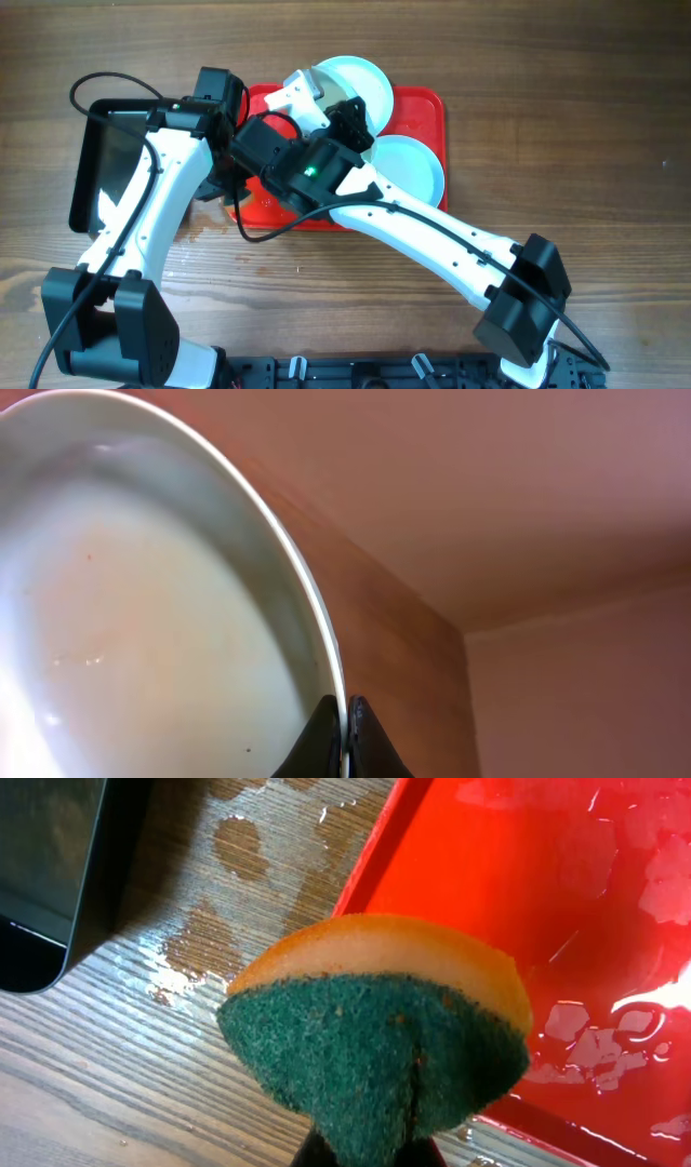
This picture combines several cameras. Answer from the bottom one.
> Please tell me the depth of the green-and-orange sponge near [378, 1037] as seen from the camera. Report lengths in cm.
It's about 6.6 cm away.
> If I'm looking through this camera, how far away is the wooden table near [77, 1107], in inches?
It's 10.0 in away.
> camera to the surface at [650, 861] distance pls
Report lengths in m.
That's 0.171 m.
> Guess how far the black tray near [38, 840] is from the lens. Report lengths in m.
Around 0.194 m.
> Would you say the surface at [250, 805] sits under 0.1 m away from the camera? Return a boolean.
false
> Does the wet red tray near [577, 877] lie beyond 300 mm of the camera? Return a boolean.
false
